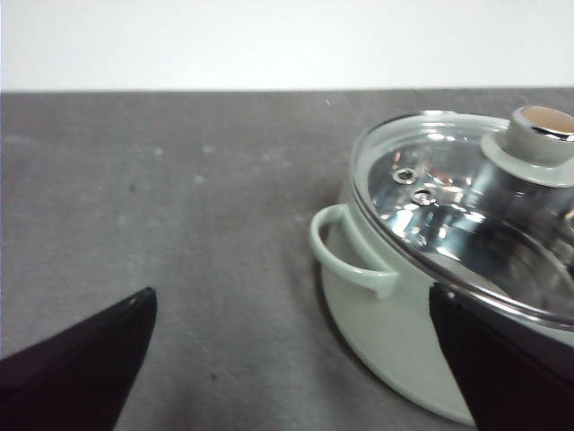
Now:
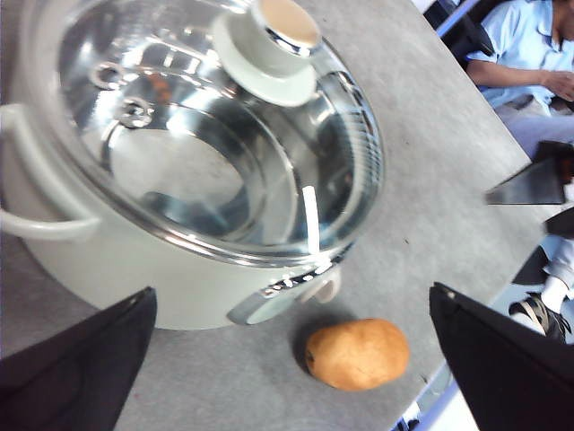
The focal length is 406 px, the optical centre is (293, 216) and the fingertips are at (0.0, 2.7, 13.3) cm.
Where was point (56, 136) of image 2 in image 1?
[370, 211]
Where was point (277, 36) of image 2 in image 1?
[543, 130]
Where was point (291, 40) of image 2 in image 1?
[557, 131]
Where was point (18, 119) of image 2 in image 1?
[345, 212]
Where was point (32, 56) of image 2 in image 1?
[355, 170]
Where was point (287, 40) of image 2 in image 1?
[554, 131]
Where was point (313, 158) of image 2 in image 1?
out of view
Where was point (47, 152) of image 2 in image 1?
[363, 226]
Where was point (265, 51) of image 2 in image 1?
[534, 145]
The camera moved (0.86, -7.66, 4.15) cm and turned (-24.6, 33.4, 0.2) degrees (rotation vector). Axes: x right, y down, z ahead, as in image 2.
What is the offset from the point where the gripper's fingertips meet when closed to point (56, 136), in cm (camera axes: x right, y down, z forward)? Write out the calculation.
In image 1: (370, 211)
Lens distortion: small
With the camera's turn undone = (370, 211) rotated by (24.6, -33.4, -0.2) degrees = (113, 11)
Disparity in y = 11 - 136 = -125 px
Pixels from centre = 11 - 216 = -205 px
Depth = (focal length * move down - pixels from centre * move ahead) / disparity = (406 * (-7.66) - (-205) * 4.15) / (-125) = (-3109.96 - (-850.75)) / (-125) = -2259.21 / (-125) = 18.1 cm
Right of the camera = (x - centre x) * depth / focal length = (56 - 293) * 18.1 / 406 = -10.6 cm
Down from the camera = (y - centre y) * depth / focal length = (136 - 216) * 18.1 / 406 = -3.6 cm
From the fingertips = (right, down, depth) - fingertips = (-10.6, -3.6, 18.1) - (0.0, 2.7, 13.3) = (-10.6, -6.3, 4.8) cm
Is that point where the fingertips would close? no
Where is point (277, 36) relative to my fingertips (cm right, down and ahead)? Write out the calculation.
In image 1: (543, 130)
Lens distortion: small
With the camera's turn undone = (543, 130) rotated by (24.6, -33.4, -0.2) degrees = (296, -54)
Disparity in y = -54 - 36 = -90 px
Pixels from centre = -54 - 216 = -270 px
Depth = (focal length * move down - pixels from centre * move ahead) / disparity = (406 * (-7.66) - (-270) * 4.15) / (-90) = (-3109.96 - (-1120.5)) / (-90) = -1989.46 / (-90) = 22.1 cm
Right of the camera = (x - centre x) * depth / focal length = (277 - 293) * 22.1 / 406 = -0.9 cm
Down from the camera = (y - centre y) * depth / focal length = (36 - 216) * 22.1 / 406 = -9.8 cm
From the fingertips = (right, down, depth) - fingertips = (-0.9, -9.8, 22.1) - (0.0, 2.7, 13.3) = (-0.9, -12.5, 8.8) cm
Is that point where the fingertips would close? no
